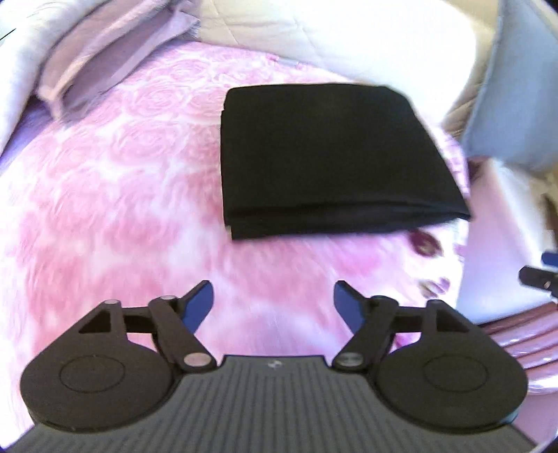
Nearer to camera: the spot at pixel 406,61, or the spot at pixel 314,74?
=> the spot at pixel 406,61
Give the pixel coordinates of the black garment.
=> 331,157
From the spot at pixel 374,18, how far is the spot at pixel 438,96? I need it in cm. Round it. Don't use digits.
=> twenty-one centimetres
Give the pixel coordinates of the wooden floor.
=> no wooden floor visible
